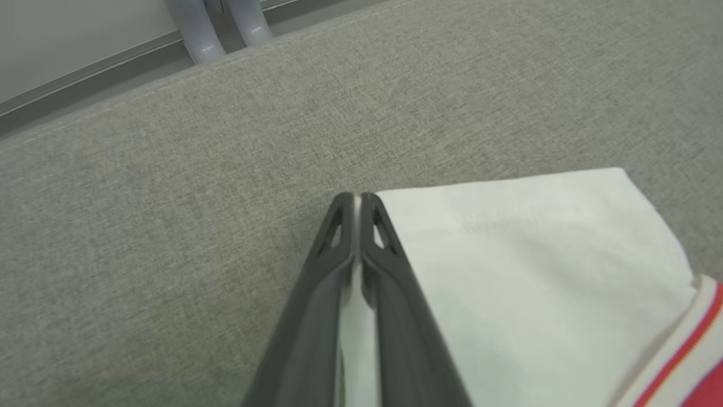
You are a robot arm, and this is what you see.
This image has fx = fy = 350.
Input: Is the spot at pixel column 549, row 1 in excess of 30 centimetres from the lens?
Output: No.
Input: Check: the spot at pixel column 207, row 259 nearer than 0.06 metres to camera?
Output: No.
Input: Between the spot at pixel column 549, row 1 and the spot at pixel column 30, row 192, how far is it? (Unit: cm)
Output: Roughly 24.8 centimetres.
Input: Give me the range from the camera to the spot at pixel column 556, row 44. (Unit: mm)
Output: Roughly 165 millimetres.
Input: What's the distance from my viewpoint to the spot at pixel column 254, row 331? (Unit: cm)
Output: Roughly 10.6 centimetres.
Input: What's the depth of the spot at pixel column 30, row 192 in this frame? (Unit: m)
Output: Roughly 0.111 metres.
